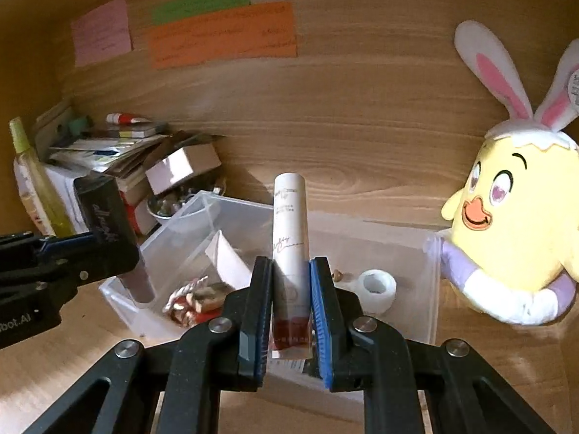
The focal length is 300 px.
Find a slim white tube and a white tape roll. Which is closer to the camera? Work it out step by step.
Slim white tube: at (291, 330), depth ≈ 10.5 cm
White tape roll: at (375, 286), depth ≈ 27.2 cm
Comparison: 10.5 < 27.2
Answer: slim white tube
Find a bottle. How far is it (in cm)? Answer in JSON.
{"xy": [52, 217], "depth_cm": 32.9}
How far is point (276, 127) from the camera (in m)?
0.362
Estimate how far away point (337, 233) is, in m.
0.286
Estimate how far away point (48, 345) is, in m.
0.230
